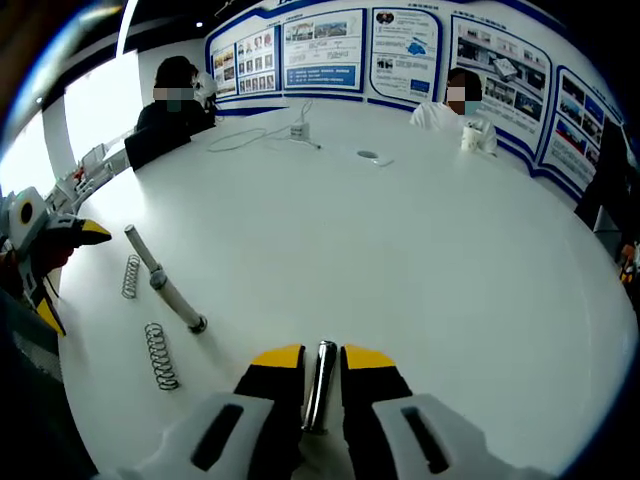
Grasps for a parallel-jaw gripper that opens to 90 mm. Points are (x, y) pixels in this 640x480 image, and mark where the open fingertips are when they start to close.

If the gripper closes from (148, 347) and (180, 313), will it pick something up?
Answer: No

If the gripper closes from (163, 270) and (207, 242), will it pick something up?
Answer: No

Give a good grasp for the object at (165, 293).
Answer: [[163, 323], [196, 288]]

